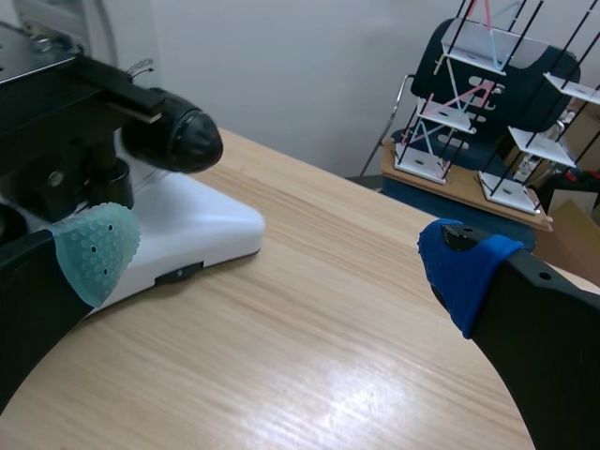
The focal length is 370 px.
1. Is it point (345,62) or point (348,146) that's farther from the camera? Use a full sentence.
Depth comparison of point (345,62) and point (348,146): the farther is point (348,146).
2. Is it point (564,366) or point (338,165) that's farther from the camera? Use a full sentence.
Depth comparison of point (564,366) and point (338,165): the farther is point (338,165).
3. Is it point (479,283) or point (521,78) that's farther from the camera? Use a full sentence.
Depth comparison of point (479,283) and point (521,78): the farther is point (521,78).
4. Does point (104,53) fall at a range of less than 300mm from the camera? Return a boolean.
true
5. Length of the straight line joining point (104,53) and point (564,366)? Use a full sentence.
Point (104,53) and point (564,366) sit about 265mm from each other.
